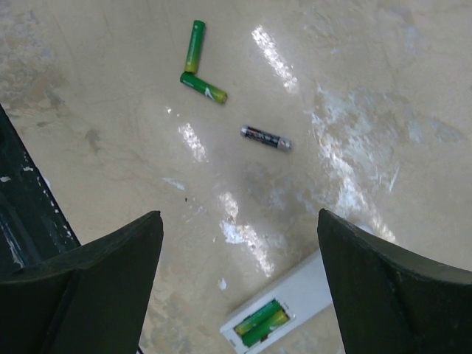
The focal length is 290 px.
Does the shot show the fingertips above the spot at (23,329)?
yes
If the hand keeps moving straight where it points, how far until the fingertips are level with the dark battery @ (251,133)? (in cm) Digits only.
10.2
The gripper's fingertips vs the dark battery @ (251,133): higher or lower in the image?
lower
